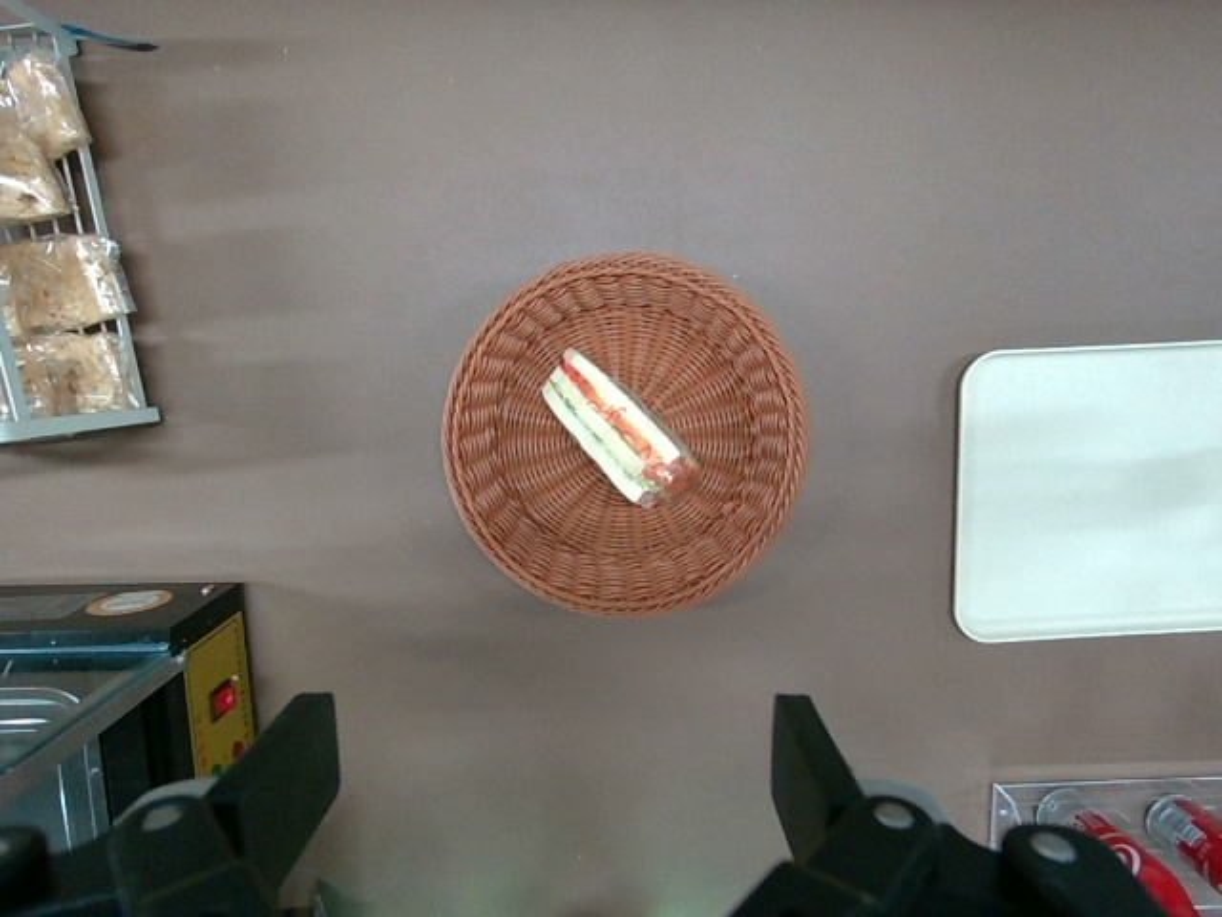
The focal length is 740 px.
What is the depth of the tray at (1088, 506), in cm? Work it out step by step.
Real span ~ 25.3 cm
Edges: (1088, 348), (1088, 635)
Span in pixels = 635 - 348 = 287 px
Distance = focal length * real span / span in pixels = 740 * 25.3 / 287 = 65.2 cm
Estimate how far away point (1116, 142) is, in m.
0.59
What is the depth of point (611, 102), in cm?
58.3
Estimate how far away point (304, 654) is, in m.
0.65
